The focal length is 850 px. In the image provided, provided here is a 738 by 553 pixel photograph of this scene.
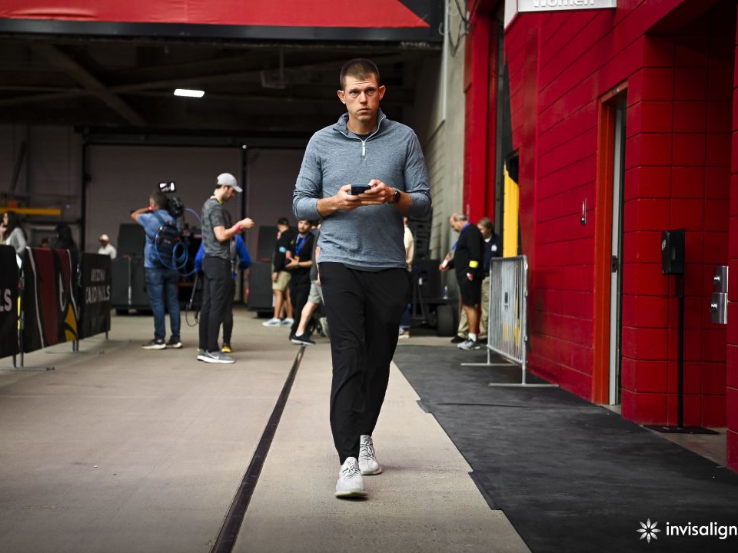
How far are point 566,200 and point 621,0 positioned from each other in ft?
5.55

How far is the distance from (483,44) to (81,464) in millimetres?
9343

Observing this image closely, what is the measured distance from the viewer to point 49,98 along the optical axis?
73.0ft

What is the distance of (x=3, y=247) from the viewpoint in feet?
21.8

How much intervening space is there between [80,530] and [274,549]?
2.35 feet

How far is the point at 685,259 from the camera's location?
5.17 meters

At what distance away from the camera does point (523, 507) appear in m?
3.31

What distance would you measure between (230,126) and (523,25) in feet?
56.7

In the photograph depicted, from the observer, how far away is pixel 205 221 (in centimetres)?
823

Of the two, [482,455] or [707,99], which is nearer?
[482,455]

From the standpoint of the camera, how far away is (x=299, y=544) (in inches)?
110

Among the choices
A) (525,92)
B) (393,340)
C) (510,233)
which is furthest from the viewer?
(510,233)

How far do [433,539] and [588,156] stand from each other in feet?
13.3

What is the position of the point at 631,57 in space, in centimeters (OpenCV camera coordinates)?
(164, -137, 542)

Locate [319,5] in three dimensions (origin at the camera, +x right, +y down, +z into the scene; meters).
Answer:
(-0.74, -4.01, 12.61)

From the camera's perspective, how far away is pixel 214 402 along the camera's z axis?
587 cm

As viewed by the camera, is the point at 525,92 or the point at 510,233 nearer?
the point at 525,92

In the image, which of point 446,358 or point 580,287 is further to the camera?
point 446,358

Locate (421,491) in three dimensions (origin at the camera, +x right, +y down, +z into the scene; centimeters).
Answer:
(22, 89, 352)

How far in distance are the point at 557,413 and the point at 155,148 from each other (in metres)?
21.5

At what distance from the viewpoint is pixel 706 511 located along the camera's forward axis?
3340 millimetres

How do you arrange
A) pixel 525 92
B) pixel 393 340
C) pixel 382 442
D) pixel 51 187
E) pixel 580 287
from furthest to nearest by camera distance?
1. pixel 51 187
2. pixel 525 92
3. pixel 580 287
4. pixel 382 442
5. pixel 393 340

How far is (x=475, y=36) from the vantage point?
11.9 metres
